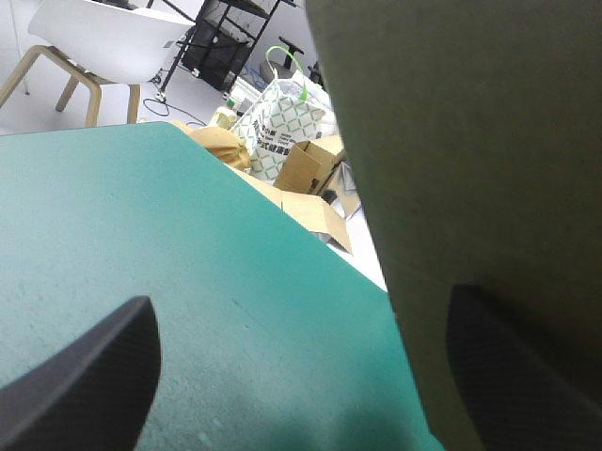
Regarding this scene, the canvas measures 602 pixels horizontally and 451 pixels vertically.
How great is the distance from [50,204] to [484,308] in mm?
544

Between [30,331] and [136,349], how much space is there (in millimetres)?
357

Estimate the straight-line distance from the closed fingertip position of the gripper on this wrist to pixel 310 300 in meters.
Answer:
0.574

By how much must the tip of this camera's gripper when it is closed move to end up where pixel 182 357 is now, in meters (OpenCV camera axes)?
(-0.116, 0.123, 0.343)

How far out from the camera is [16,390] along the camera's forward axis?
0.253ft

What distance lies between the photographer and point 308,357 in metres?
0.572

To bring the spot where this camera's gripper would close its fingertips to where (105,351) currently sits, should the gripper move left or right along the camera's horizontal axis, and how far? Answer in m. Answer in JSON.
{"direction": "left", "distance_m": 0.039}

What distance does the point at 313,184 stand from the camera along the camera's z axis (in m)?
1.352

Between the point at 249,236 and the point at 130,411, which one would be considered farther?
the point at 249,236

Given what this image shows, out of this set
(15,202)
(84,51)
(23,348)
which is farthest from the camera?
(84,51)

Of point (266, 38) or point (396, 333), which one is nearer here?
point (396, 333)

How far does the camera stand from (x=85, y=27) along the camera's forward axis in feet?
6.029

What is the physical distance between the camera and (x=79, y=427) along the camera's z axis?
0.080 meters

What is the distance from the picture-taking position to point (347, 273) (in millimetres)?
821

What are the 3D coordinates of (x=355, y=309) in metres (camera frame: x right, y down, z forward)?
(0.091, 0.169, 0.731)

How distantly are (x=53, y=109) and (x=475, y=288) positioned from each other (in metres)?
2.857

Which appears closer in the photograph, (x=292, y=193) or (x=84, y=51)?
(x=292, y=193)

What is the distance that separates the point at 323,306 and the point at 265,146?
84.2 centimetres

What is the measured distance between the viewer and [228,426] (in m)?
0.429

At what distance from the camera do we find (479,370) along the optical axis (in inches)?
4.01

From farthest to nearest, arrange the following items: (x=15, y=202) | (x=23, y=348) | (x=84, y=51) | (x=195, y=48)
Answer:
(x=195, y=48) → (x=84, y=51) → (x=15, y=202) → (x=23, y=348)

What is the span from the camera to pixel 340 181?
139.0cm

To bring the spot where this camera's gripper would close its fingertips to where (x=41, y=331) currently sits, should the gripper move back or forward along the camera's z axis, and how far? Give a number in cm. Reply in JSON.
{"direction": "forward", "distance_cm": 28.2}

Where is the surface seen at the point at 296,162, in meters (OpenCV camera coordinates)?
(-0.002, -0.118, 1.352)

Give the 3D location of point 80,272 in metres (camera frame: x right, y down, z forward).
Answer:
(-0.221, 0.072, 0.479)

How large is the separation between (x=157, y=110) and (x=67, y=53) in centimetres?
148.3

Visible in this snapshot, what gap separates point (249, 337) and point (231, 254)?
0.152m
